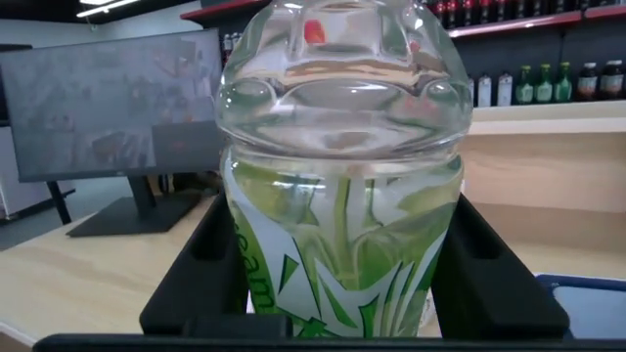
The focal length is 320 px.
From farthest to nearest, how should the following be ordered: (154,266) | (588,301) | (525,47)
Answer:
(525,47)
(154,266)
(588,301)

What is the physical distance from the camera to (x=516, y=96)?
1.79 m

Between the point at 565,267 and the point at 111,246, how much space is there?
2.540 feet

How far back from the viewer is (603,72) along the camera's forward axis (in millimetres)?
1610

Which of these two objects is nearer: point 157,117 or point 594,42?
point 157,117

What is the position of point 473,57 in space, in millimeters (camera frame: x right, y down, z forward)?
(983, -715, 1946)

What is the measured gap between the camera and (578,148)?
52.8 cm

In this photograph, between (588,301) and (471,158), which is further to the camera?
(471,158)

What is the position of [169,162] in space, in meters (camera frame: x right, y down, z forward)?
(-0.307, -0.026, 0.694)

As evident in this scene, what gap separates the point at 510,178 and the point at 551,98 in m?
1.51

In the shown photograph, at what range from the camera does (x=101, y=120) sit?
2.289ft

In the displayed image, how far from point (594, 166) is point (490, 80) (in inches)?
58.65

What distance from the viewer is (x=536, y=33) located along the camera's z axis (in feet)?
5.86

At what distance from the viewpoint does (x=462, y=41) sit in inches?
76.08

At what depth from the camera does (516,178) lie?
58.2 cm

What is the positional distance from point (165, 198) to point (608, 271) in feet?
2.82

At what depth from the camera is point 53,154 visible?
2.338 ft

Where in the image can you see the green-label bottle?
(342, 225)
